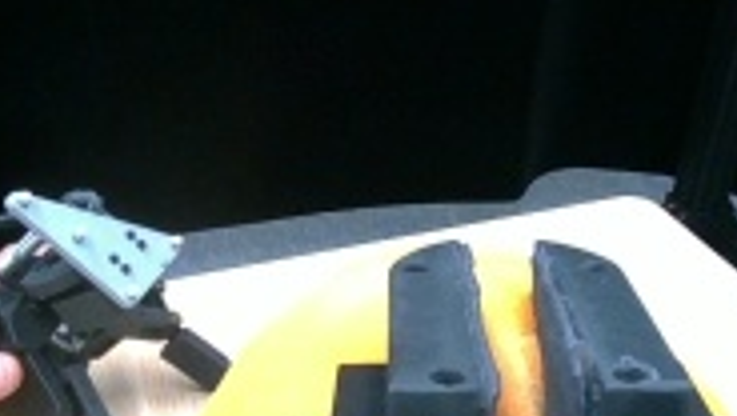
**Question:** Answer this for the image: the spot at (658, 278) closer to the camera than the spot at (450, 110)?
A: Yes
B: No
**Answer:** A

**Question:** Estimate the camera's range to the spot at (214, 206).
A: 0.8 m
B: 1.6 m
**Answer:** B

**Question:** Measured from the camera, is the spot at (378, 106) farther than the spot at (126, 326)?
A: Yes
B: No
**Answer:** A

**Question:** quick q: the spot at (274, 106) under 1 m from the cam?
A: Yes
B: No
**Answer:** B

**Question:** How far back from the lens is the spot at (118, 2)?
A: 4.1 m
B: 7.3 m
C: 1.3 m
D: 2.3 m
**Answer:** C

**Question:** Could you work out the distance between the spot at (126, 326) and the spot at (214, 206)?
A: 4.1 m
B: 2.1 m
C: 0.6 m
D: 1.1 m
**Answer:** D

